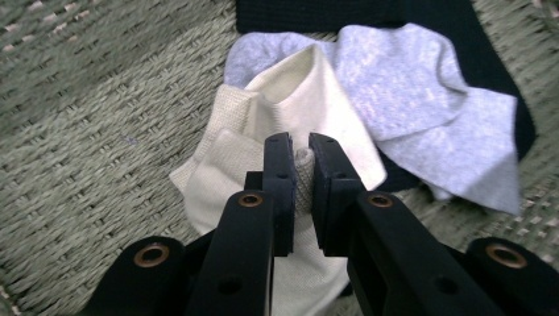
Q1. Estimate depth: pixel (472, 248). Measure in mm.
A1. 61 mm, roughly.

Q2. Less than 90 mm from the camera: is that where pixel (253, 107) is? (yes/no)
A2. No.

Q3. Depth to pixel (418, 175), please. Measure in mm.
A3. It's roughly 167 mm from the lens.

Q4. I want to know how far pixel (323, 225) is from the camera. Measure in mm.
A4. Around 85 mm.

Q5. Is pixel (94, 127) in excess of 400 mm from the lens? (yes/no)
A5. No.

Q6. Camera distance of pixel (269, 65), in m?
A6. Somewhere near 0.156 m.

